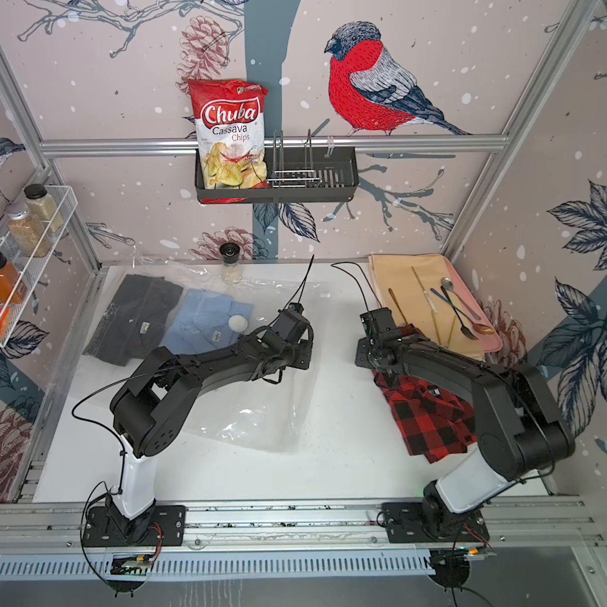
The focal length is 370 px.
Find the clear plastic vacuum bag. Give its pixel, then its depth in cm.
(192, 308), 105.3 cm
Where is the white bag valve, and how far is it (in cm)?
(236, 322), 104.3 cm
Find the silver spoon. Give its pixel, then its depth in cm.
(447, 284), 115.7 cm
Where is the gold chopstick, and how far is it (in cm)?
(434, 310), 109.3 cm
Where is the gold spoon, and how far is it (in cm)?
(391, 295), 114.0 cm
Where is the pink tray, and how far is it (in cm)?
(482, 331), 103.5 cm
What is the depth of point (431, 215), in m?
1.191
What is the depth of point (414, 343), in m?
0.670
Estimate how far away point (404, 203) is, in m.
1.156
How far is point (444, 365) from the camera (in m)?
0.581
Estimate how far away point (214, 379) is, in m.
0.567
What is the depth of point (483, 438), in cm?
49.4
